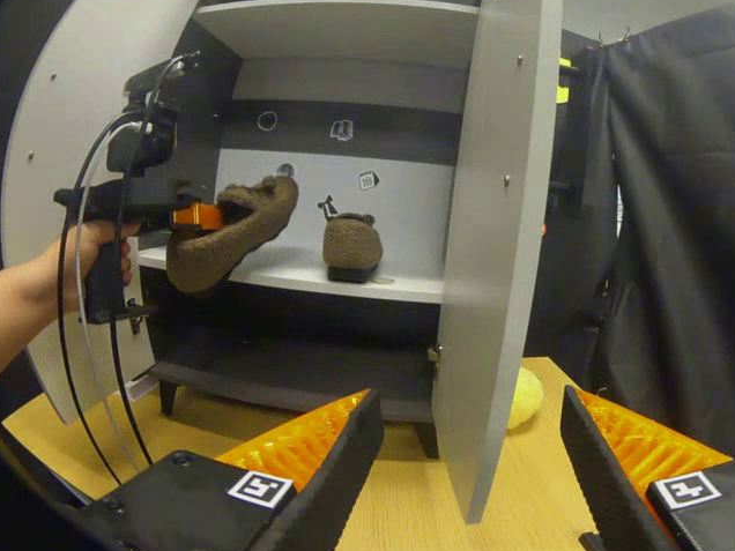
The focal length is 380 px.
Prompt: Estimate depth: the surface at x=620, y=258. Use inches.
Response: 38.7 in.

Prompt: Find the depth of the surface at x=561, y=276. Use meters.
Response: 1.067 m.

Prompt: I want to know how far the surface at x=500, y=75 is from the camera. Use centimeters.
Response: 24.7 cm.

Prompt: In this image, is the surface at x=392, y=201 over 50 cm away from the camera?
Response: Yes.

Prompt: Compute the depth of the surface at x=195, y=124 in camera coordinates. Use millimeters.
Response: 578 mm.

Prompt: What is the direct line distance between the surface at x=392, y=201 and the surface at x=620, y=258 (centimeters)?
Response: 81.0 cm.

